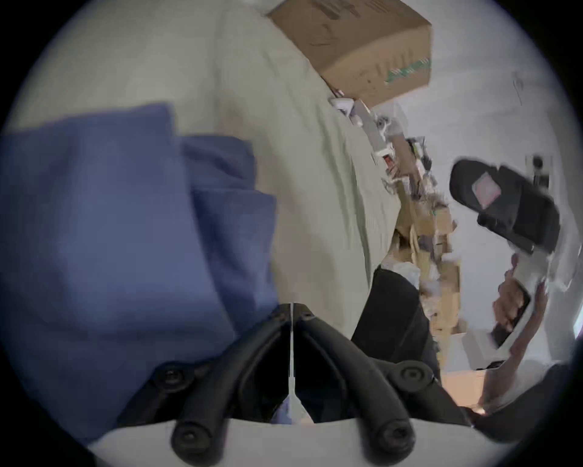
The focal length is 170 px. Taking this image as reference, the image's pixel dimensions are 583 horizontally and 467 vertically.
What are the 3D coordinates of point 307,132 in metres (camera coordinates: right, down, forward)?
(0.019, -0.125, 0.187)

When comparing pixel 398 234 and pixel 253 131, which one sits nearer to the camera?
pixel 253 131

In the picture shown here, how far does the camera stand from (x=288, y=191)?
0.455 feet

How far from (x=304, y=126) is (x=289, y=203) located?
0.12 m

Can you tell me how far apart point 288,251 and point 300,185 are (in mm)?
63

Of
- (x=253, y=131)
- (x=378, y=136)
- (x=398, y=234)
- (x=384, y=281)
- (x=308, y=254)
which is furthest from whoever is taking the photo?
(x=398, y=234)

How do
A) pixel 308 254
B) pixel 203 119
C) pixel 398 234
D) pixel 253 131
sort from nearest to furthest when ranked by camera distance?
1. pixel 203 119
2. pixel 253 131
3. pixel 308 254
4. pixel 398 234

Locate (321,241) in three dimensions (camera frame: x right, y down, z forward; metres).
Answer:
(0.029, 0.007, 0.164)

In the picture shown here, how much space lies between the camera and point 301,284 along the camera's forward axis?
13.3cm

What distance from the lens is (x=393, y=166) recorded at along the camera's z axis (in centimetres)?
94.8

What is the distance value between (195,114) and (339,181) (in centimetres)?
18.5

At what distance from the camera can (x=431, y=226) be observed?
3.744 feet

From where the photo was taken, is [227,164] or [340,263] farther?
[340,263]

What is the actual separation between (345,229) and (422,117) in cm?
241.6

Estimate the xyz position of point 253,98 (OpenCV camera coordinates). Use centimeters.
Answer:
(-3.5, -12.6, 12.5)

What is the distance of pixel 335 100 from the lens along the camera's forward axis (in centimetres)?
34.8

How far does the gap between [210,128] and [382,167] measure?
72.3 cm

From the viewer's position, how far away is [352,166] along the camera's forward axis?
0.28 metres

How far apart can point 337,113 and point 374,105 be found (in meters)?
0.68

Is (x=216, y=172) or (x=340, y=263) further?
(x=340, y=263)

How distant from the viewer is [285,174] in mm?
139

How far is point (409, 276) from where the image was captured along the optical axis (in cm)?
48.6

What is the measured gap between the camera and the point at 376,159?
0.57 meters
